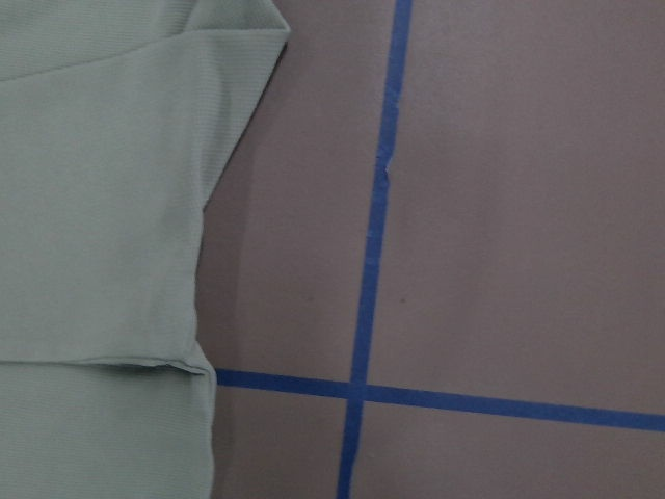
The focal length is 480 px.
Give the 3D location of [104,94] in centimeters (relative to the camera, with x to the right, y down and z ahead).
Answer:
(-13.9, -9.3, 29.0)

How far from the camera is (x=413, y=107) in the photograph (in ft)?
0.939

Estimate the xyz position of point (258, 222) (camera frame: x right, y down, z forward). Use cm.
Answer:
(-4.5, -1.5, 28.9)

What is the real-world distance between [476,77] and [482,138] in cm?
3.7

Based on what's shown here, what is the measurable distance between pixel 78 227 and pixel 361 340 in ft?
0.602

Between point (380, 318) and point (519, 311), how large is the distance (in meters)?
0.082

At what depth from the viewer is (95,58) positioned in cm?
29.0

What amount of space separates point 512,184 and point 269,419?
0.202 meters

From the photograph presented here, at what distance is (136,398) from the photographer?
0.290 m

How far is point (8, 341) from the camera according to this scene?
0.290 metres

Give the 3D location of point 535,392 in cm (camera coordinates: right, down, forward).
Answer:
(12.0, 8.6, 28.6)

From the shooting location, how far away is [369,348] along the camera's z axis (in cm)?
28.8

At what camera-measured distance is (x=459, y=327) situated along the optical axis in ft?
0.939

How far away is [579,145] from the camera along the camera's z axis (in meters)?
0.284

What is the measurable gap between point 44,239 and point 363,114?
0.206 meters

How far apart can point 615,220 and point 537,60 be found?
10.5 cm

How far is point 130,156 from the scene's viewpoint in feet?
0.951

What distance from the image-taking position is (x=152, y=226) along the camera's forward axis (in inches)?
11.35
